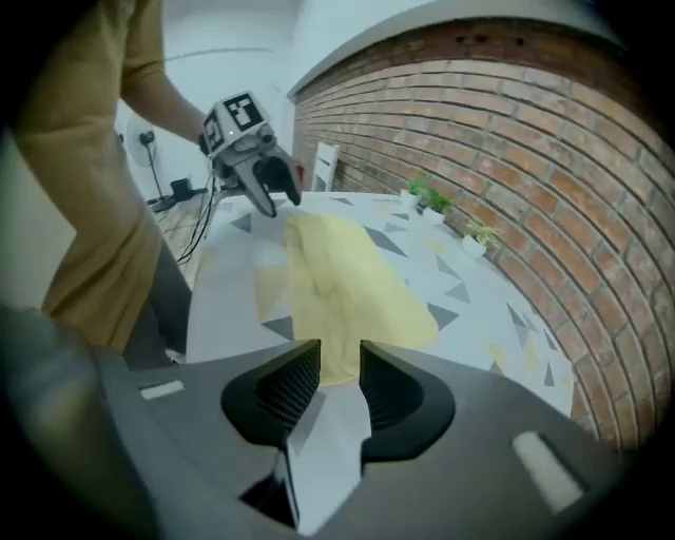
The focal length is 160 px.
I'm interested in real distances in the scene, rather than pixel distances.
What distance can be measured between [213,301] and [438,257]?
0.38 m

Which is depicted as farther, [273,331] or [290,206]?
[290,206]

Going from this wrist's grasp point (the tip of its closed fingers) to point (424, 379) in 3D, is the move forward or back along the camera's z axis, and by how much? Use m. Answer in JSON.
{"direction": "back", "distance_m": 0.050}

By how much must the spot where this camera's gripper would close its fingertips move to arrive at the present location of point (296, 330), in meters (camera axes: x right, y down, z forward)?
(-0.036, 0.014, 0.043)

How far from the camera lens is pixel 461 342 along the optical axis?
0.16m

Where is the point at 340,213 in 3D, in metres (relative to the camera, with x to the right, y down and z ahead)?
(0.002, -0.119, 0.361)

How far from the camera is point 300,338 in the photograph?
145mm

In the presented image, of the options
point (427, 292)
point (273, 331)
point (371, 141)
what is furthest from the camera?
point (371, 141)

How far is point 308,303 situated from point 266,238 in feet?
0.46

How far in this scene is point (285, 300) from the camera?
0.571 feet

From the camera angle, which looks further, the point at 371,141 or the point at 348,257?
the point at 371,141

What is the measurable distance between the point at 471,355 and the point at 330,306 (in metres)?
0.19

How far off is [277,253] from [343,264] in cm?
9.9

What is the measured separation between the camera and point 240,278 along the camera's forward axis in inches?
7.14

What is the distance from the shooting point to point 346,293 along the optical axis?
0.20 metres

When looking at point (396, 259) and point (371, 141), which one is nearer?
point (396, 259)

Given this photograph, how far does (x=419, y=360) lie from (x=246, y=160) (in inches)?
12.08

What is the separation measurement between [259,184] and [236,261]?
0.12 metres

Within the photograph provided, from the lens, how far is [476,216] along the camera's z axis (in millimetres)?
346

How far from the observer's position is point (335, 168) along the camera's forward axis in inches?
38.57

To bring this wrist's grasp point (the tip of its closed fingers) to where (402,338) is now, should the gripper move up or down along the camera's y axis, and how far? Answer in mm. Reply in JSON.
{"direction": "down", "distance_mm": 30}

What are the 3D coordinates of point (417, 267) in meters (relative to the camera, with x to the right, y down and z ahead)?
(0.136, 0.006, 0.261)

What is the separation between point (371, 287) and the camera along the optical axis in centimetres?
21.0

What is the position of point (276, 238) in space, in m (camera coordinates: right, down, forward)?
(-0.104, -0.042, 0.252)

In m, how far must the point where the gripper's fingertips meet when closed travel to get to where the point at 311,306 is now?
0.07

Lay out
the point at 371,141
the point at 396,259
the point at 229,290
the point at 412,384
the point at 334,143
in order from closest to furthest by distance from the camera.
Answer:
the point at 412,384, the point at 229,290, the point at 396,259, the point at 371,141, the point at 334,143

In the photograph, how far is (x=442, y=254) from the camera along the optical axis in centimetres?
31.0
